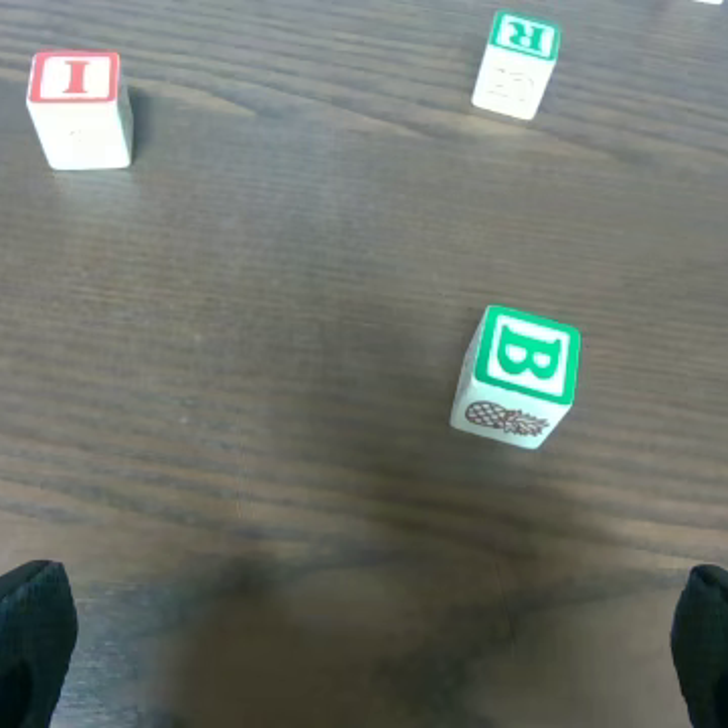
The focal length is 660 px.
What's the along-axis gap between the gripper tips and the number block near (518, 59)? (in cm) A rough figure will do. 24 cm in the pointing direction.
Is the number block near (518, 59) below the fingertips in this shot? No.
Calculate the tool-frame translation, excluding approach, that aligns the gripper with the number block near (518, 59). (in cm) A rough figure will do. The sideways and vertical offset from the gripper's axis to the number block near (518, 59) is 6 cm right and 7 cm up.
